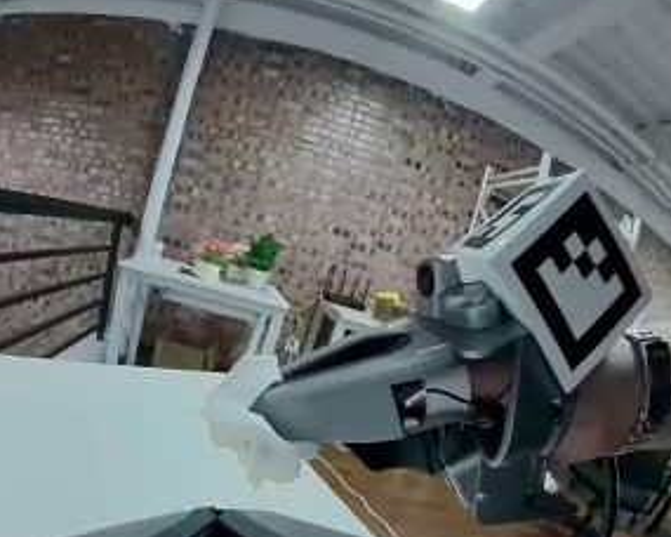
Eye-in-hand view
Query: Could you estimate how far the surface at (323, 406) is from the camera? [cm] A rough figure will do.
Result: Roughly 16 centimeters from the viewpoint.
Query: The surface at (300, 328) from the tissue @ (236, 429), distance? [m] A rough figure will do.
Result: Just about 2.41 meters.
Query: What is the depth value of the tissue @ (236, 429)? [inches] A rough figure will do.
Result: 6 inches or so.
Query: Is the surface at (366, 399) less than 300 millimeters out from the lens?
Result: Yes.
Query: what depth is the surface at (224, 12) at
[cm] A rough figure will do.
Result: The camera is 222 centimeters from the surface at (224, 12).
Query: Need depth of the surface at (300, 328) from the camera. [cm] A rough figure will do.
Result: That's 253 centimeters.
